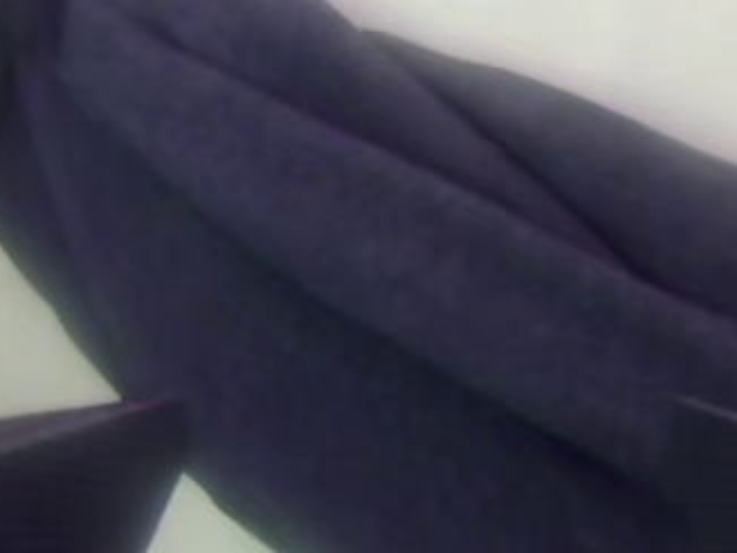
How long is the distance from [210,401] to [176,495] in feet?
0.25

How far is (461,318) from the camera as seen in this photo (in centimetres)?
18.0

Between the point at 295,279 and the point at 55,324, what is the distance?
203 millimetres

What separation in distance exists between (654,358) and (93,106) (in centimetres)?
25.1

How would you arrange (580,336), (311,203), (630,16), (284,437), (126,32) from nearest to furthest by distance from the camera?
(580,336) < (630,16) < (311,203) < (284,437) < (126,32)

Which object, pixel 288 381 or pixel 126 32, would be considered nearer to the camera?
pixel 288 381

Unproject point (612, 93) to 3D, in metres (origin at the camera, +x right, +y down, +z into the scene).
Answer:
(0.063, -0.047, 0.189)

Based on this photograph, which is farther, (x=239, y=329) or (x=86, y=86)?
(x=86, y=86)

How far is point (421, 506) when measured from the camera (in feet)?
0.71

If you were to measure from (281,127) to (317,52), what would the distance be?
1.02 inches

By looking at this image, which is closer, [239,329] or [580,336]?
[580,336]

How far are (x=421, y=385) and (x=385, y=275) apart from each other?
3.0cm

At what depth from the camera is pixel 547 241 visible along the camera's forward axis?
0.587 feet

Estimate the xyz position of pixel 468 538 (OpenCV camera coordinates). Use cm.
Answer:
(2.7, 7.4, 20.8)

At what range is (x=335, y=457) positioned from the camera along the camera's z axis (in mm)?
232

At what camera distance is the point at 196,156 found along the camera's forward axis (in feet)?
0.83

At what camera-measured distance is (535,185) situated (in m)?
0.19

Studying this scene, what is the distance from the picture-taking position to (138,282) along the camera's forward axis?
28.6 cm

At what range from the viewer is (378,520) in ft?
0.74

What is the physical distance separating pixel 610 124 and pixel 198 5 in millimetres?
164

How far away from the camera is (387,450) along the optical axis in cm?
22.1

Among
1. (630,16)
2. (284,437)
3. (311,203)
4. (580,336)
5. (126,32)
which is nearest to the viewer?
(580,336)

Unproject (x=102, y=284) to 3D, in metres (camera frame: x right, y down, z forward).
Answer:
(-0.111, 0.004, 0.309)
